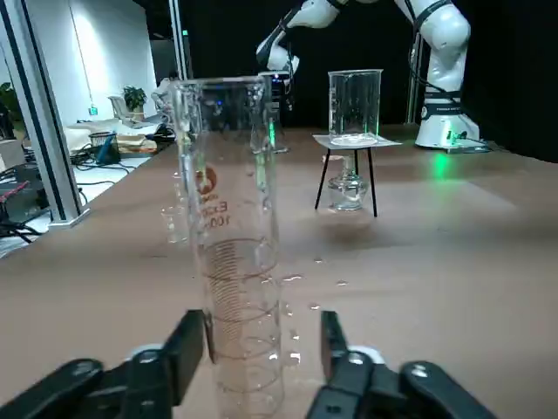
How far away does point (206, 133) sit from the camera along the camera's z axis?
10.8 cm

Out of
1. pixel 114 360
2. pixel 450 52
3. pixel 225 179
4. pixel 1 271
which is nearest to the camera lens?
pixel 225 179

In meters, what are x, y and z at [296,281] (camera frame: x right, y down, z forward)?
(0.020, 0.085, 0.428)

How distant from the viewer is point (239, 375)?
0.456 feet

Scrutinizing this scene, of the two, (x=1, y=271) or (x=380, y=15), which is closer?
(x=1, y=271)

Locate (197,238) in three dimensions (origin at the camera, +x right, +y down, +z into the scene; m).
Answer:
(-0.030, 0.009, 0.122)

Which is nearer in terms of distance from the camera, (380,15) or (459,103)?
(459,103)

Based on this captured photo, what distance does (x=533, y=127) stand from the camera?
38.83 inches

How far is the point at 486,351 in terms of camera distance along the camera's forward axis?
308 mm

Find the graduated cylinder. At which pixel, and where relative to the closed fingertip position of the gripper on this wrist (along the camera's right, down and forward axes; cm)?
(227, 235), offset (-1.0, -4.3, -3.7)

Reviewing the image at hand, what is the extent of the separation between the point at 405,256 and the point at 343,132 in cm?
24.4

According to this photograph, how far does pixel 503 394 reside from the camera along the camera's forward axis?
0.877ft

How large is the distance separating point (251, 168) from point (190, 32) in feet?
5.575

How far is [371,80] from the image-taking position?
21.69 inches

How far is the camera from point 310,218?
615 mm

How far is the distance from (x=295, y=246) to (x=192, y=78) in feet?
4.536

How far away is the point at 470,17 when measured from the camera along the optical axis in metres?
1.069

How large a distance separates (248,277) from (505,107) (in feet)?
4.142
